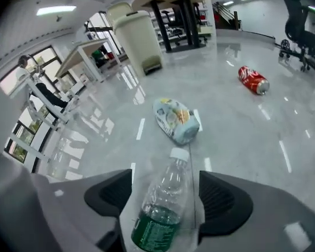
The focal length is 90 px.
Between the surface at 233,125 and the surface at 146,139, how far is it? 235 mm
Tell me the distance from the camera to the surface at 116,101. 488 mm
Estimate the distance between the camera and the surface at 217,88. 265 mm
